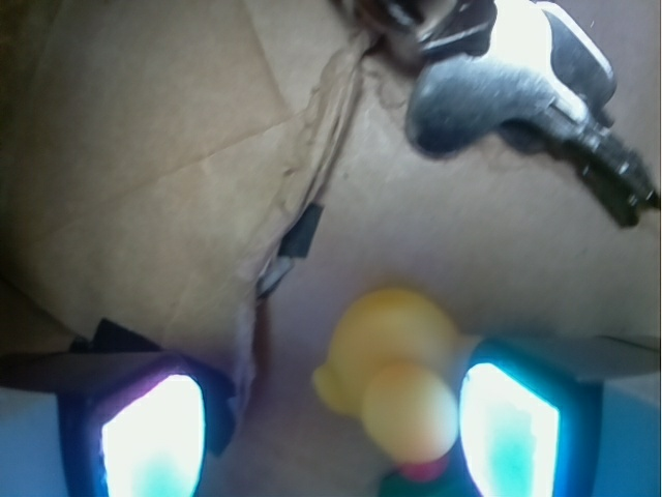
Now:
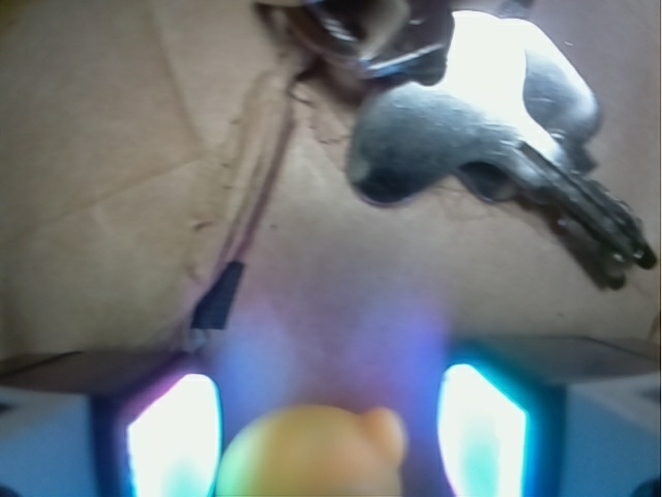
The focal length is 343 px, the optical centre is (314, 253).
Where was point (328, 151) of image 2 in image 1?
[390, 114]
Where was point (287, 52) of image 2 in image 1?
[356, 32]
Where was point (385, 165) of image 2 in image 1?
[437, 124]
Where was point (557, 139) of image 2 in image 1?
[581, 100]
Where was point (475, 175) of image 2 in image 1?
[513, 131]
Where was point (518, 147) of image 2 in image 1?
[548, 108]
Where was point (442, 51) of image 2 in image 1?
[486, 31]
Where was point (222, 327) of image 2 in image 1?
[305, 256]
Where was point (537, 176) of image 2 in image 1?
[564, 131]
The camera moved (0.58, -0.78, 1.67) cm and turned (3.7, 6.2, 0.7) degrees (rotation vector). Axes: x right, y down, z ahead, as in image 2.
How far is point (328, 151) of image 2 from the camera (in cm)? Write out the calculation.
In image 1: (390, 114)
Lens distortion: small
Corrected for the turn = (390, 114) rotated by (-3.7, -6.2, -0.7) degrees = (349, 141)
Disparity in x = 349 - 328 = 21 px
Pixels from centre = 349 - 314 = 35 px
Depth = (focal length × move right - pixels from centre × move ahead) / disparity = (343 × 0.58 - 35 × 1.67) / 21 = (198.94 - 58.45) / 21 = 140.49 / 21 = 6.7 cm
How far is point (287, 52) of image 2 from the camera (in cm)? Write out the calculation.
In image 1: (356, 32)
Lens distortion: too large to triangulate
Depth ≈ 5.8 cm
